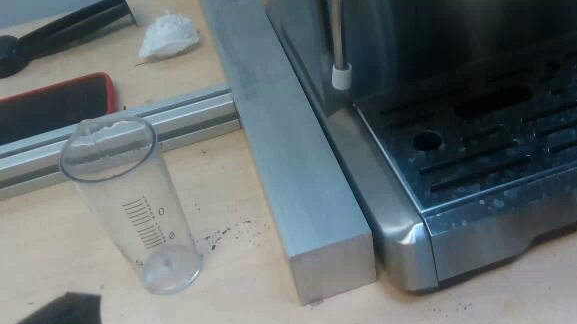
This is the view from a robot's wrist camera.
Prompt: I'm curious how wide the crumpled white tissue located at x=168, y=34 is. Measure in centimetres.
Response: 5 cm

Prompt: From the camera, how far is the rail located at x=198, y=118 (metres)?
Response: 0.48 m

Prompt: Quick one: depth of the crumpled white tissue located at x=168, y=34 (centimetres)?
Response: 57 cm

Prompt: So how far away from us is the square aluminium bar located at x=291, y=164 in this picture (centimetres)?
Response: 40 cm

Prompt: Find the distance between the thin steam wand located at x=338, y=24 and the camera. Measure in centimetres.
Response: 38 cm

